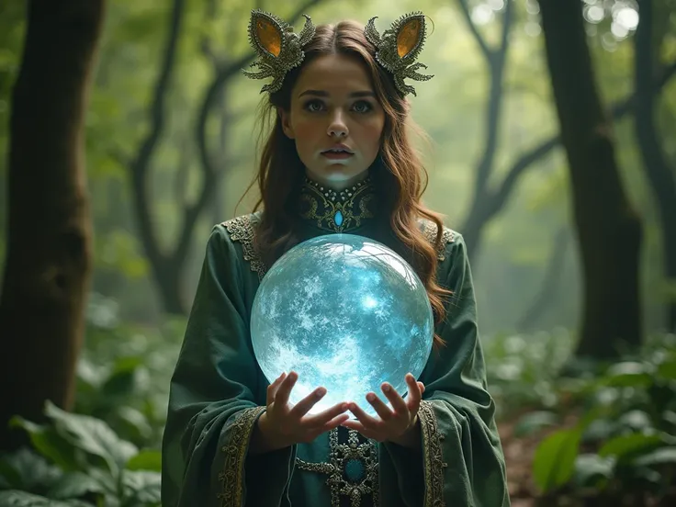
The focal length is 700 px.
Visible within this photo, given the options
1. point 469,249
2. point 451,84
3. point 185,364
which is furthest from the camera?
point 451,84

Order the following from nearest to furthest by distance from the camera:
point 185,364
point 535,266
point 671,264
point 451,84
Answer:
point 185,364, point 671,264, point 451,84, point 535,266

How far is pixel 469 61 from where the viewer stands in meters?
16.8

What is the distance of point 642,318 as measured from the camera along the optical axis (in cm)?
563

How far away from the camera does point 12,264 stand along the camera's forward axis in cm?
327

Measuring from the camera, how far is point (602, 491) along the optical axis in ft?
11.4

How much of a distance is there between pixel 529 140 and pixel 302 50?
2066 centimetres

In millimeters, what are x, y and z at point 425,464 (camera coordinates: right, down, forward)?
(213, 511, 1688)

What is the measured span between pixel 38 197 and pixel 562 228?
17949 mm

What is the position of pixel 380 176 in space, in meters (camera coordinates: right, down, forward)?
(0.13, -0.23, 2.07)

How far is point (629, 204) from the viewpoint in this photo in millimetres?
5410

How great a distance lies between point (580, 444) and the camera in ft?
13.9

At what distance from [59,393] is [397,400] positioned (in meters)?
2.40

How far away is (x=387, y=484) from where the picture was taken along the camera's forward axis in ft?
5.90

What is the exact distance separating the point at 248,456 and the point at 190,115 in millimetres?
14940

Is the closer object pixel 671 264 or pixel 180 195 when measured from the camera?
pixel 671 264

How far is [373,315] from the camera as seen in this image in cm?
148

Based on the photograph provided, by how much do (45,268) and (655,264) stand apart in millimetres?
15412

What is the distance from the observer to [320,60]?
189 centimetres

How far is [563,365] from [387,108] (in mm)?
4566

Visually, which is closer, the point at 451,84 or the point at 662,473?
the point at 662,473

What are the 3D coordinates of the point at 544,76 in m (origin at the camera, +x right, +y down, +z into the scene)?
(3.50, -3.00, 11.83)

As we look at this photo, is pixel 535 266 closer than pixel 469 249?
No
